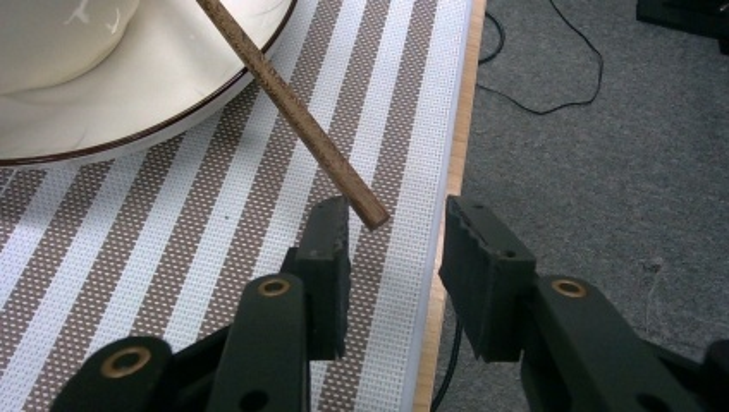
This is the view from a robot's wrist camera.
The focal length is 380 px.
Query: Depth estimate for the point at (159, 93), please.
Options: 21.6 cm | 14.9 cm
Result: 14.9 cm
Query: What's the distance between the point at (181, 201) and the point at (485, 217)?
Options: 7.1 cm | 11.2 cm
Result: 11.2 cm
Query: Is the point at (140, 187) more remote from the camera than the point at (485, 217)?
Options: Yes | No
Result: Yes
